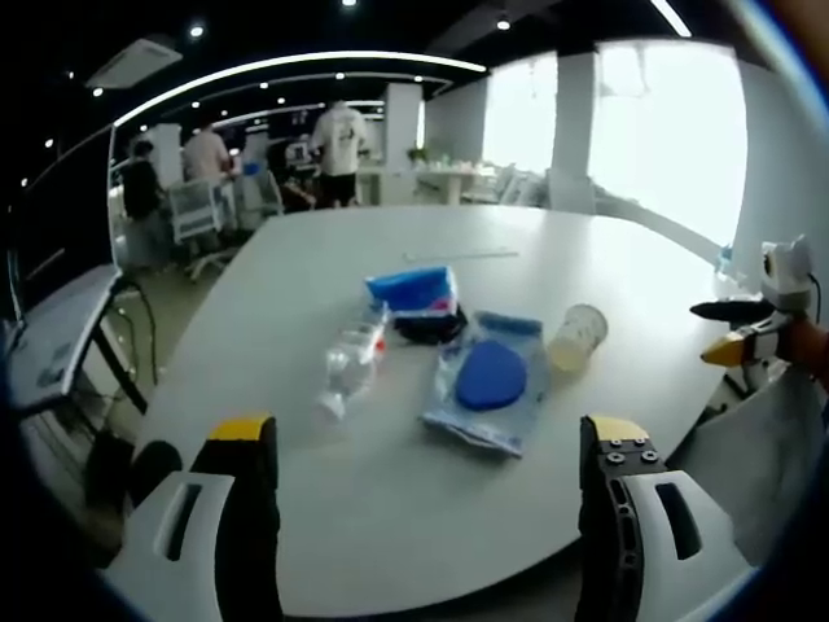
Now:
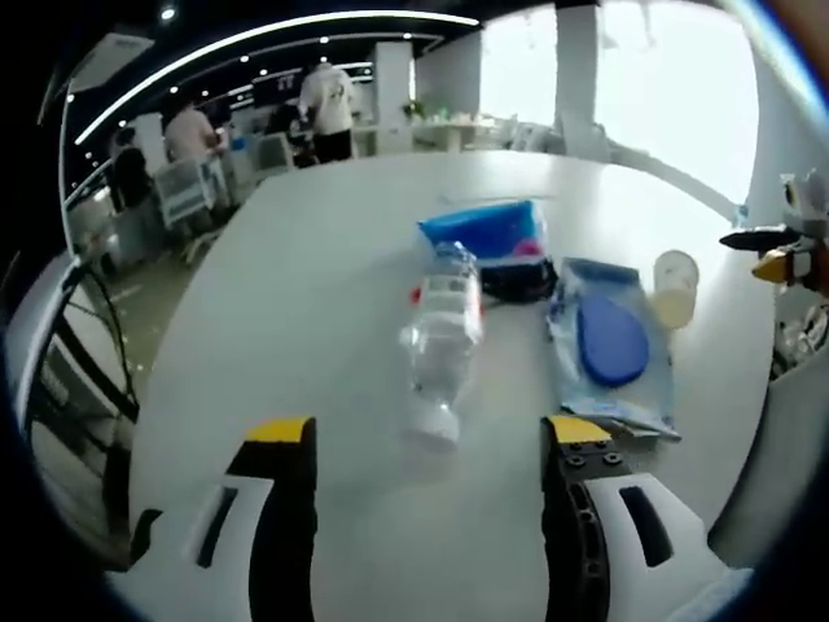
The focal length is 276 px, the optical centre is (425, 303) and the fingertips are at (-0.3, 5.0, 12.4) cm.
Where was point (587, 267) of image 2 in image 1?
[490, 320]
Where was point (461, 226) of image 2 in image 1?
[395, 285]
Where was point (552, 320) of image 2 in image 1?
[443, 358]
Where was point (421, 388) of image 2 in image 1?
[331, 387]
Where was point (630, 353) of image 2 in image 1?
[501, 387]
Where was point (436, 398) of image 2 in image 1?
[336, 392]
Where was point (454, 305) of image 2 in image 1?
[358, 340]
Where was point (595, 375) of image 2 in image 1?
[461, 399]
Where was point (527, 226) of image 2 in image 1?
[443, 287]
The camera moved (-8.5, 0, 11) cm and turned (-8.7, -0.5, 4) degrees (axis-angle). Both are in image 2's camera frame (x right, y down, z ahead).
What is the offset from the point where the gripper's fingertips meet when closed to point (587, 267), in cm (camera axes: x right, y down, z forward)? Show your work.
Same point in image 1: (490, 320)
Lens distortion: too large to triangulate
Depth by eye ~ 27.0 cm
Right of the camera ~ 18.2 cm
Down from the camera ~ -4.0 cm
From the fingertips = (right, down, depth) - fingertips = (18.2, -4.0, 27.0) - (-0.3, 5.0, 12.4) = (18.5, -9.0, 14.6) cm
If I closed now, would that point be between the fingertips? no
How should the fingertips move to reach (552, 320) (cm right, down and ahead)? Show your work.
Same point in image 1: (443, 358)
Lens distortion: too large to triangulate
Depth by eye ~ 22.6 cm
Right of the camera ~ 11.3 cm
Down from the camera ~ 1.6 cm
From the fingertips = (right, down, depth) - fingertips = (11.3, 1.6, 22.6) - (-0.3, 5.0, 12.4) = (11.6, -3.4, 10.2) cm
If I closed now, would that point be between the fingertips? no
